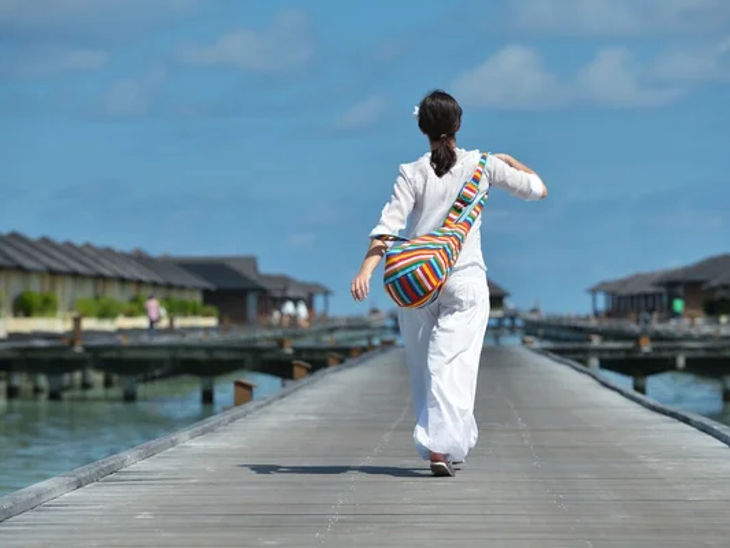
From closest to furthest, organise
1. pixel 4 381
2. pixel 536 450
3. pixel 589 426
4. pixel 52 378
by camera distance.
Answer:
1. pixel 536 450
2. pixel 589 426
3. pixel 52 378
4. pixel 4 381

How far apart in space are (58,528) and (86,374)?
1671 inches

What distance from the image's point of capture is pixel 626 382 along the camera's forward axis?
57876 millimetres

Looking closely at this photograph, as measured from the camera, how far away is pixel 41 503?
26.1ft

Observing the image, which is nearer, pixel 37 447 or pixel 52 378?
pixel 37 447

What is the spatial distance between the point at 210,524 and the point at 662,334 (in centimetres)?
6501

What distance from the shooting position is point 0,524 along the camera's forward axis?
7.24 m

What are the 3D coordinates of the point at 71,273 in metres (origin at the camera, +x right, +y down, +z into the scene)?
(-14.03, -0.03, 70.29)

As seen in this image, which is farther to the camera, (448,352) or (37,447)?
(37,447)

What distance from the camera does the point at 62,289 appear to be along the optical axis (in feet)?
237

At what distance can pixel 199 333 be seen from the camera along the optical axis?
71890mm

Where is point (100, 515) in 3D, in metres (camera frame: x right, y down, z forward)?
(-1.36, 1.24, 7.54)

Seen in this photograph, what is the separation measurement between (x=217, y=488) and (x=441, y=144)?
245cm

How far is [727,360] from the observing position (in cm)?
3875

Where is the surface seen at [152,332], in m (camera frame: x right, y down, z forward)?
(-7.32, 2.01, 50.64)

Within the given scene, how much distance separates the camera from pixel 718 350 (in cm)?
3834

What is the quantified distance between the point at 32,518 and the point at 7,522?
17cm

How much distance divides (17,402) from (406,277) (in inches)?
1452

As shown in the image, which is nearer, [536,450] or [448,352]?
[448,352]

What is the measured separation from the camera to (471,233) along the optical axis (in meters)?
8.80

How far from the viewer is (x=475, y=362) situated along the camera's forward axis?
891cm

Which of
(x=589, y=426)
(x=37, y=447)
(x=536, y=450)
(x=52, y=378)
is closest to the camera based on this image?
(x=536, y=450)

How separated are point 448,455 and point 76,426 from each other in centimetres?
2692
